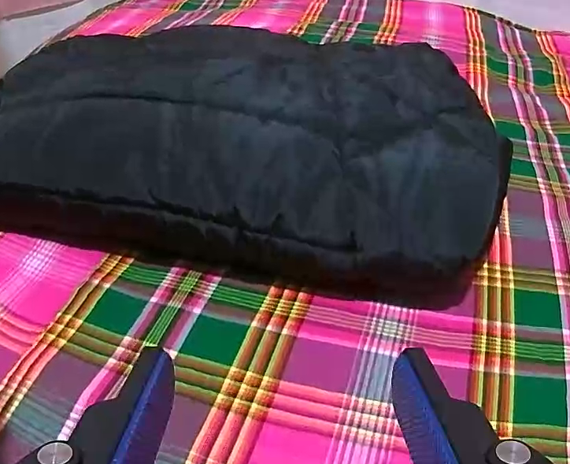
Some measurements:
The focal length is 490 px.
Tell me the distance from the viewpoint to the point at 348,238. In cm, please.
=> 28.3
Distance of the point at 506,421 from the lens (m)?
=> 0.243
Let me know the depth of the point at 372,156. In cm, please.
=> 29.7
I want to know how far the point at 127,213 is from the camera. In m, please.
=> 0.312
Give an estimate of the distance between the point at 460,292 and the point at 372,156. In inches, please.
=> 4.5
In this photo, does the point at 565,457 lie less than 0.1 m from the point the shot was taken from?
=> nope
